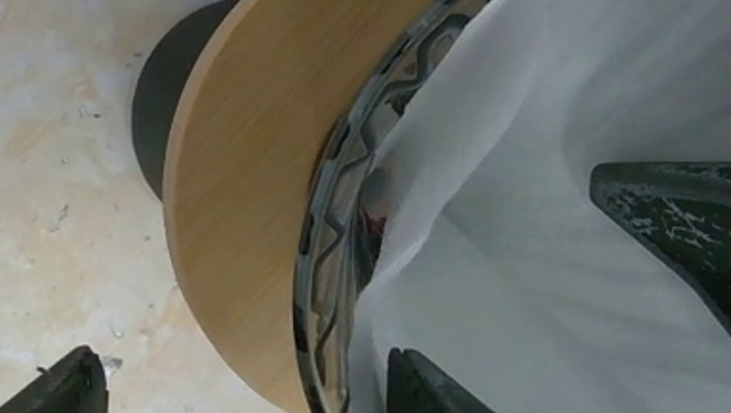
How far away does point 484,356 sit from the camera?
0.560 feet

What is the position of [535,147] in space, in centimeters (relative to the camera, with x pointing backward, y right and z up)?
(-16.0, 3.1, 1.1)

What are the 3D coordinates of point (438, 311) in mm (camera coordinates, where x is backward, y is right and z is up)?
(-169, 14, -21)

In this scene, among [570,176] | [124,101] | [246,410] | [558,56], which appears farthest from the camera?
[246,410]

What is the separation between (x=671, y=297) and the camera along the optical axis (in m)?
0.172

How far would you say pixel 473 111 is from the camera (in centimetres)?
13.4

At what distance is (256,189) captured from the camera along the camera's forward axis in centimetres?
17.5

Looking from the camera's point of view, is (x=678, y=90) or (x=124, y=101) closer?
(x=678, y=90)

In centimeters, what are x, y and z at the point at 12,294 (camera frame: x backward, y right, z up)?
(-29.4, -13.3, -3.3)

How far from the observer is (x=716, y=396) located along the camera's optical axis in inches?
6.73

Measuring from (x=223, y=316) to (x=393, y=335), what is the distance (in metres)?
0.040

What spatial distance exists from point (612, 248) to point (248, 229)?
0.244ft

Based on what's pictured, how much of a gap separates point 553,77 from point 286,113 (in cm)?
5.5

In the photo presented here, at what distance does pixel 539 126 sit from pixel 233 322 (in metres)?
0.076

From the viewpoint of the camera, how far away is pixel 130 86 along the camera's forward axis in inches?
11.69

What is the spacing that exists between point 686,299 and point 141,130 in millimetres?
199

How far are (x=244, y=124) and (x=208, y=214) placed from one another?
0.80 inches

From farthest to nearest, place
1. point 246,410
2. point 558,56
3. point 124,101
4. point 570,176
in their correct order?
point 246,410 → point 124,101 → point 570,176 → point 558,56

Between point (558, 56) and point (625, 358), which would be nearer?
point (558, 56)

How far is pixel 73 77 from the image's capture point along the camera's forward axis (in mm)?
287

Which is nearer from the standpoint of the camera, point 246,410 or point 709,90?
point 709,90

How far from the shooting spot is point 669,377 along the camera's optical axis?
0.174 m

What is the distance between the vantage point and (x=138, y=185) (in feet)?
1.004
